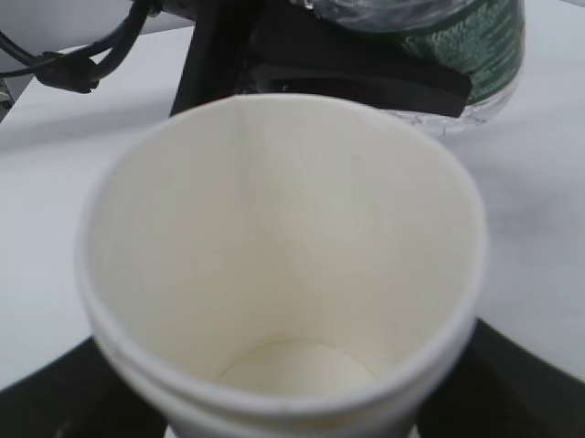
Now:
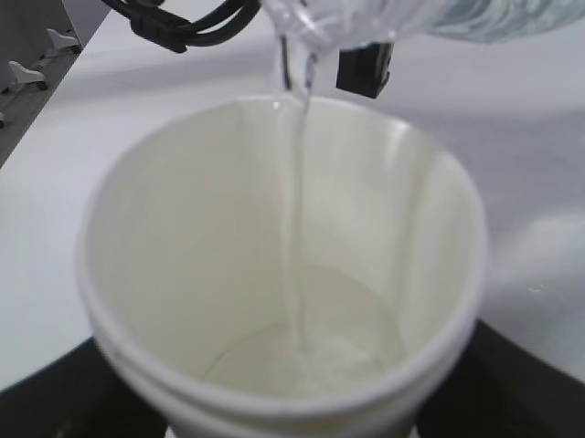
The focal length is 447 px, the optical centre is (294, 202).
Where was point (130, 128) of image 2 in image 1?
[59, 176]
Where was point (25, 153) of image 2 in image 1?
out of view
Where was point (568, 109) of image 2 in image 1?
[466, 135]
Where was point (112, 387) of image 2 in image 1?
on the gripper
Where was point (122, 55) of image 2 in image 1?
[52, 106]
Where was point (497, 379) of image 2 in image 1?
on the gripper
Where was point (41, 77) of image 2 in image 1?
out of view
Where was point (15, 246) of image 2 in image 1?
out of view
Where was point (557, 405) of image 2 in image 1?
on the gripper
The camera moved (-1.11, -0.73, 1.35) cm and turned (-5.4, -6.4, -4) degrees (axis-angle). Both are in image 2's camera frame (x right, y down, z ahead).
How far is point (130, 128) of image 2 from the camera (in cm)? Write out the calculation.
Match in image 1: (59, 176)
Lens distortion: small
Corrected for the turn = (59, 176) rotated by (5.4, 6.4, 4) degrees = (121, 122)
Shift in x = 121 - 130 = -9 px, too small to triangulate
Depth ~ 33.4 cm
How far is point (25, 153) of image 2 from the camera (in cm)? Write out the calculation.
Match in image 1: out of view, so can't triangulate
Depth ~ 32.3 cm
